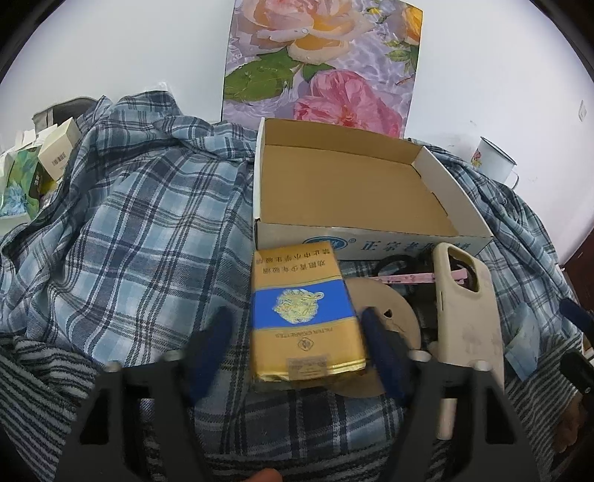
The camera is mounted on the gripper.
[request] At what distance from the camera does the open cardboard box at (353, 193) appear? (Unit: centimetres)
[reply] 23 centimetres
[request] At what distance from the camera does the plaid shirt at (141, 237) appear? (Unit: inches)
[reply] 7 inches
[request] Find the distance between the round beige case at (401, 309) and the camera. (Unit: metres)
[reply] 0.13 metres
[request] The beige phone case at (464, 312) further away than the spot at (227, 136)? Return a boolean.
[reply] false
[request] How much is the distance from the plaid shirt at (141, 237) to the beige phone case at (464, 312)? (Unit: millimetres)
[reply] 259 millimetres
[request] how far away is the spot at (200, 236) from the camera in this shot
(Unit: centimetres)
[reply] 18 centimetres
